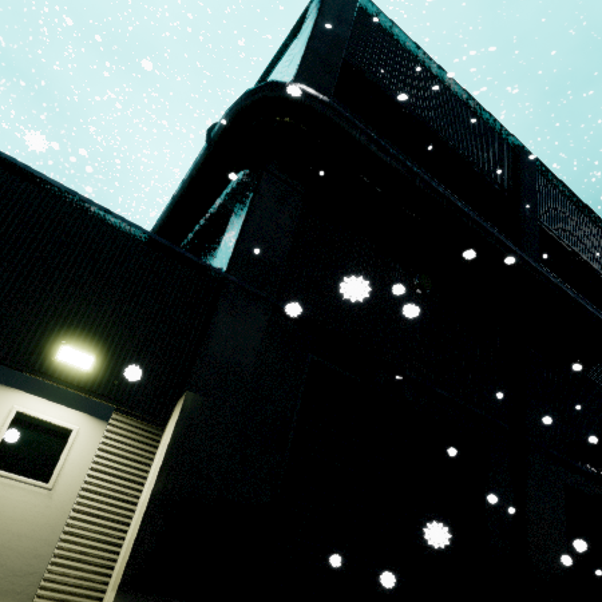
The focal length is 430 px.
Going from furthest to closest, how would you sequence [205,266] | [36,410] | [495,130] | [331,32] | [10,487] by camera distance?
[495,130], [331,32], [205,266], [36,410], [10,487]

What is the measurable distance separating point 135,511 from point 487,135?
1473cm

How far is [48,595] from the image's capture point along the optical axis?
4451 mm

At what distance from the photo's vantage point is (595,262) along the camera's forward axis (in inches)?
647

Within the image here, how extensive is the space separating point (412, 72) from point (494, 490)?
446 inches

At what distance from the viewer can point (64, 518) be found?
4821mm

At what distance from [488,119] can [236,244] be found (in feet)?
37.3

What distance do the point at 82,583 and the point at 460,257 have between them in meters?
9.67

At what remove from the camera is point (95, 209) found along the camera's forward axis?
6.04m

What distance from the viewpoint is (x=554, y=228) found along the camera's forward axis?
15.4m

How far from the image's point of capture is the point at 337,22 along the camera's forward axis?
11.3 meters

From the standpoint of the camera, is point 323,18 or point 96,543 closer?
point 96,543

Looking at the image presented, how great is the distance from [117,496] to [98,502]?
230 millimetres

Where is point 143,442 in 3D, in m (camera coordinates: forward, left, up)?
(5.58, 2.17, -1.94)

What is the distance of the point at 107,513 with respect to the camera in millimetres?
5056

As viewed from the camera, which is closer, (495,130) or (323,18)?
(323,18)

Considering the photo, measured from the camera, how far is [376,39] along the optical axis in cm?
1256

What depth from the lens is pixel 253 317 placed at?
23.0ft

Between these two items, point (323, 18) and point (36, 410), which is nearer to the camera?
point (36, 410)

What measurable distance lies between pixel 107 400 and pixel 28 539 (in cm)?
179

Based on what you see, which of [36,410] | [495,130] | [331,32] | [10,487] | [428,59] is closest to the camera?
[10,487]

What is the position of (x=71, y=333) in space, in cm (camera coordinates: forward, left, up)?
(549, 311, -45)

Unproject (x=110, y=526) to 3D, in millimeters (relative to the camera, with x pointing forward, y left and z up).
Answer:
(5028, 2407, -2837)
